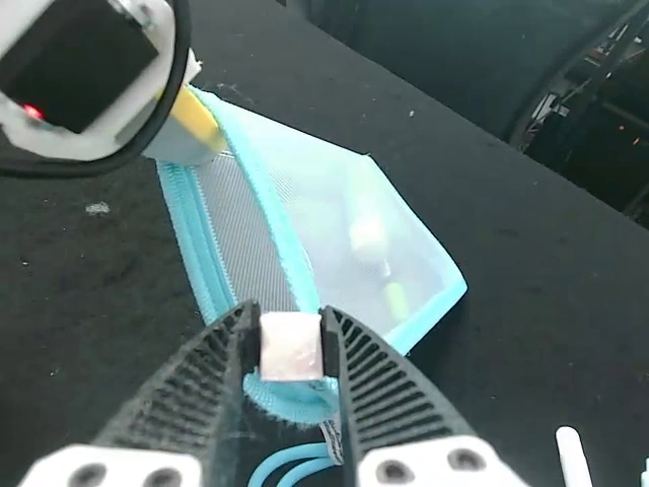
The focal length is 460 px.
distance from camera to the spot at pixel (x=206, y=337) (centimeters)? 11.0 cm
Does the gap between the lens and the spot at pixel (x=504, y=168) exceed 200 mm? yes
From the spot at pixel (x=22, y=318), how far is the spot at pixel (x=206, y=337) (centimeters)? 17.3 cm
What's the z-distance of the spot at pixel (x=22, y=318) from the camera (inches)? 9.1 in
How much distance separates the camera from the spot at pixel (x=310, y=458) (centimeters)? 22.1 cm
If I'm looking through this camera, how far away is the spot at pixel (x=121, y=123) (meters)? 0.138 m
